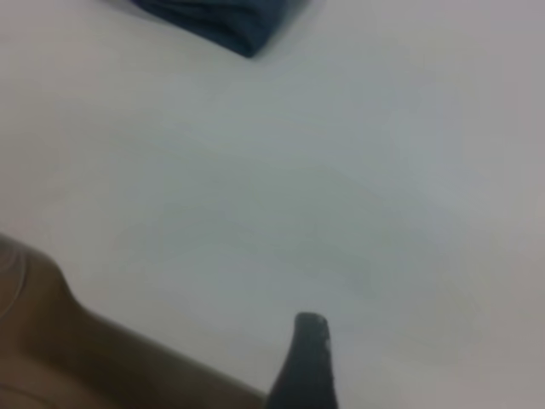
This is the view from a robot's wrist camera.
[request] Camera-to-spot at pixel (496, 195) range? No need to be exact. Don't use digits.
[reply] Forty-four centimetres.
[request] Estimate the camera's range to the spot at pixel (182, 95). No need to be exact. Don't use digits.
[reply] Forty-eight centimetres.
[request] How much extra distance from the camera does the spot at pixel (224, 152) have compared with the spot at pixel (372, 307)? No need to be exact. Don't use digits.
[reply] Six centimetres.
